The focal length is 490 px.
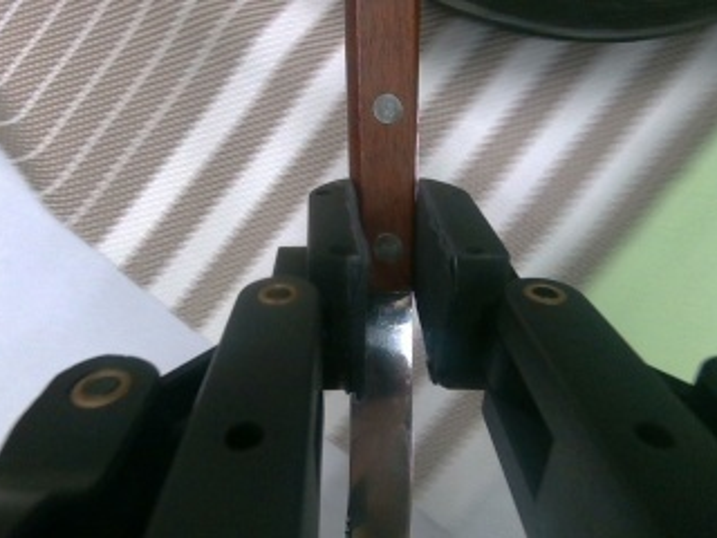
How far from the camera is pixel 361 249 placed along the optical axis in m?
0.083

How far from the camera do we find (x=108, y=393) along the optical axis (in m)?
0.061

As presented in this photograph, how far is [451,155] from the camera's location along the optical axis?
0.158 metres

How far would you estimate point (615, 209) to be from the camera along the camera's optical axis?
156 millimetres

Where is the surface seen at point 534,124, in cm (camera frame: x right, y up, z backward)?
(5.6, 4.7, -15.7)

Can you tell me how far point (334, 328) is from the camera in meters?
0.085

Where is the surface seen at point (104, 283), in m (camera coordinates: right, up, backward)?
(-0.086, -0.005, -0.162)

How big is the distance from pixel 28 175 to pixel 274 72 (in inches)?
3.45

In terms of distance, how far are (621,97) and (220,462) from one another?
163mm

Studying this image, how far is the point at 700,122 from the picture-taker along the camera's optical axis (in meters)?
0.154

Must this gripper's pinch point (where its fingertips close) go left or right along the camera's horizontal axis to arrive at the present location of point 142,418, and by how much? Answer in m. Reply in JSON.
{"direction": "left", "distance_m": 0.030}

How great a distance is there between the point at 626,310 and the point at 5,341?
0.676 feet

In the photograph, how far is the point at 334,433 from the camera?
0.159 metres

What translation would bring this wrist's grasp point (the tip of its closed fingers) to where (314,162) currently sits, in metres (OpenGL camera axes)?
(-0.018, 0.030, -0.052)

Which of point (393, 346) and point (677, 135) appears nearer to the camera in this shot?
point (393, 346)

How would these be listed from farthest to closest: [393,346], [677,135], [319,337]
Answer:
[677,135] > [393,346] > [319,337]

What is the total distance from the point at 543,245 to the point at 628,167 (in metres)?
0.037

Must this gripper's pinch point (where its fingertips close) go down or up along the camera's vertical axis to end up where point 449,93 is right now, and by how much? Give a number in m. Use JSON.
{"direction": "up", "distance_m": 0.052}

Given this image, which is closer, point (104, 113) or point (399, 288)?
point (399, 288)

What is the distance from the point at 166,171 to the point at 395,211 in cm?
9.7

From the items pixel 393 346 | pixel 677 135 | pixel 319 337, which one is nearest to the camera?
pixel 319 337

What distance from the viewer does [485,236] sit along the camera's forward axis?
8.7 cm

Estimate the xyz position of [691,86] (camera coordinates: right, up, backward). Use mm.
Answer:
(106, 58, -155)

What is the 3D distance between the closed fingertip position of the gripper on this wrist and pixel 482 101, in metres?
0.079

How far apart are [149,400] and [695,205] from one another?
16.6cm

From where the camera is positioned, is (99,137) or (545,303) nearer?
(545,303)

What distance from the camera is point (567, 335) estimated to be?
2.74 inches
